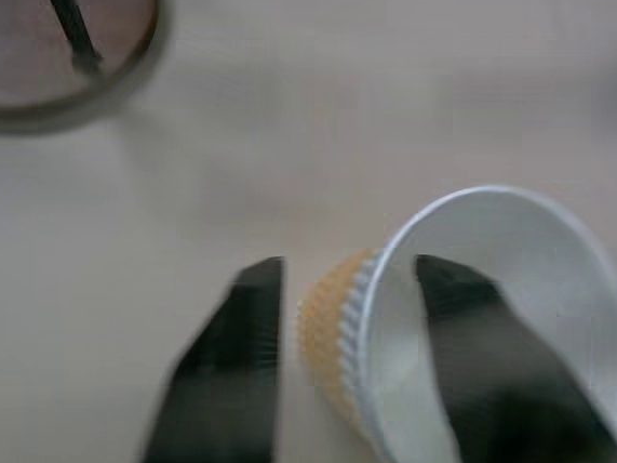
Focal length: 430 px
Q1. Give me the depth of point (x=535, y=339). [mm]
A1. 70 mm

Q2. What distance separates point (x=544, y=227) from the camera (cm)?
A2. 11 cm

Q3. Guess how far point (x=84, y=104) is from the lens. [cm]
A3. 15 cm

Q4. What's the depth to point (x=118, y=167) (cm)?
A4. 15 cm

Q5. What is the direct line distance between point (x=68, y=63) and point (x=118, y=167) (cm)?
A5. 4 cm

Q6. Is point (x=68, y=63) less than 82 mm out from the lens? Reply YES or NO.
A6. NO

